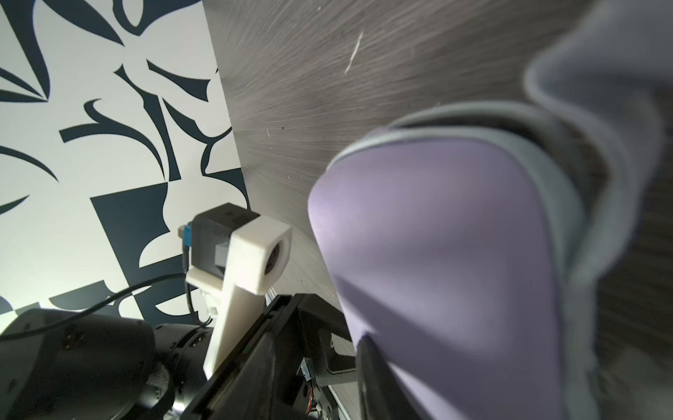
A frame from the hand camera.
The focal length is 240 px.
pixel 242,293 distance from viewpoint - 0.128 metres
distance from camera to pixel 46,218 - 0.447 metres
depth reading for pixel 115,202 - 0.492 metres
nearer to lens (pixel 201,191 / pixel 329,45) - Pixel 329,45
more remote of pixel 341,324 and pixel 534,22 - Pixel 341,324
